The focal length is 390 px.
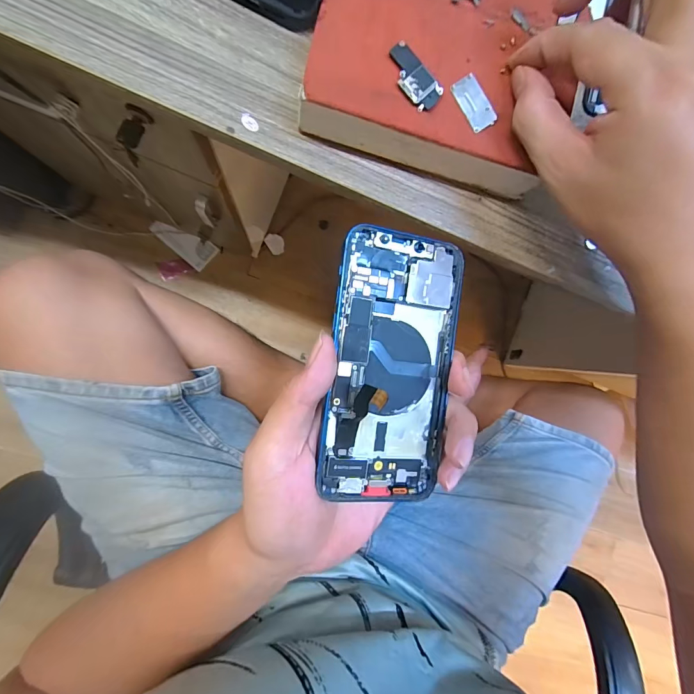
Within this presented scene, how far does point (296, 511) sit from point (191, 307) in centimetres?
28.8

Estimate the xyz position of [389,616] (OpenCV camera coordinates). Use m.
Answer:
(0.036, 0.229, 0.328)

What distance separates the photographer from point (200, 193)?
1.863ft

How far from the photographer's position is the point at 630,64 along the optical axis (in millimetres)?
168

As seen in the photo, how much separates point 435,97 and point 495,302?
962 mm

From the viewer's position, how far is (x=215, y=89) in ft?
0.807

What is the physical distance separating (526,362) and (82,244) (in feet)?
3.817

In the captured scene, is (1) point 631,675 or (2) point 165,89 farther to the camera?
(1) point 631,675

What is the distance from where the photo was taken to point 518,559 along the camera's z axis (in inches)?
17.06

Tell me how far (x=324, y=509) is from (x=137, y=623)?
16.5 cm

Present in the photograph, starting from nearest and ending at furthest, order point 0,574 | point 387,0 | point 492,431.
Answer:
point 387,0
point 0,574
point 492,431

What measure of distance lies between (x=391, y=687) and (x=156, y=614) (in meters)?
0.162

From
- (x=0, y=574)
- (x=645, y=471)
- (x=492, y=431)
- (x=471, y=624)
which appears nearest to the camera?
(x=645, y=471)

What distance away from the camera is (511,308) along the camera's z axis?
1081 mm

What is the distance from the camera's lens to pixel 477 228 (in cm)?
27.2

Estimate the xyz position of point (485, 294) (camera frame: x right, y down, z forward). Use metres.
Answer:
(0.407, -0.153, 1.134)

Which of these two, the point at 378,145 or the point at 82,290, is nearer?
the point at 378,145

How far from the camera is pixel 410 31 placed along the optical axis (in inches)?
8.84

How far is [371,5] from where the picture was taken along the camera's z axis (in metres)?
0.221

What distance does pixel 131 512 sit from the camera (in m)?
0.345

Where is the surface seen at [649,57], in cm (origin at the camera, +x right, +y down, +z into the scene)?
(12.8, -12.3, 16.4)

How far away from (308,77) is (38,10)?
0.170 meters

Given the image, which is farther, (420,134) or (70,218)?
(70,218)
